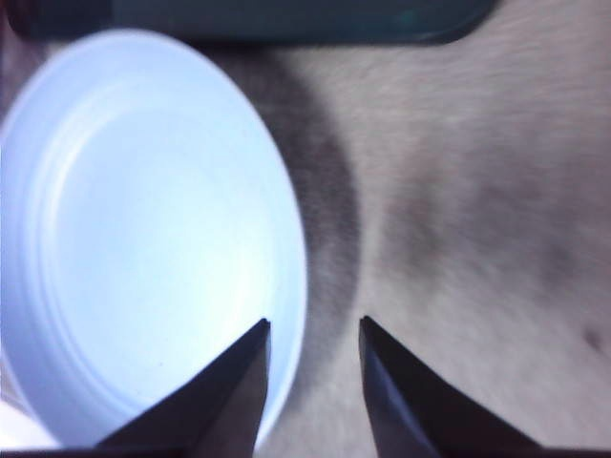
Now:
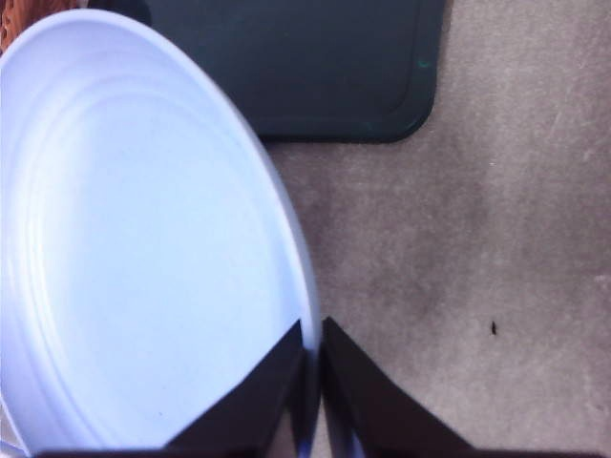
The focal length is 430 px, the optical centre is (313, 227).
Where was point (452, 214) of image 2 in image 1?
[540, 161]
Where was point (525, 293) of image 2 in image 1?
out of view
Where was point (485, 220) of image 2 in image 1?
[595, 174]
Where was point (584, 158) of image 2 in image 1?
out of view
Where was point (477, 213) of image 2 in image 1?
[583, 161]
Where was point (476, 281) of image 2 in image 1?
[571, 266]
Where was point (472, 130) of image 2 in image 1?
[585, 19]
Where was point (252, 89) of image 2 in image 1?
out of view
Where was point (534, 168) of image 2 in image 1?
out of view
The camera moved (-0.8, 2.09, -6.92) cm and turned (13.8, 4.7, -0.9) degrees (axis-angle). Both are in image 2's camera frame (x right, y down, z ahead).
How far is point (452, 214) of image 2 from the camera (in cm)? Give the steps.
In image 1: (540, 161)
Lens distortion: small
Without the rotation = (540, 161) rotated by (-13.8, -4.7, 0.9) degrees = (495, 269)
Parallax in y = 269 − 214 = 55 px
Pixels from centre = 269 − 227 = 42 px
Depth = (focal length × move down − pixels from centre × move ahead) ÷ parallax = (430 × 2.09 − 42 × (-6.92)) ÷ 55 = (898.7 − (-290.64)) ÷ 55 = 1189.34 ÷ 55 = 21.6 cm
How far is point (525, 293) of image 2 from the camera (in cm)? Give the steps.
In image 1: out of view, so can't triangulate
Depth by eye ≈ 19.5 cm
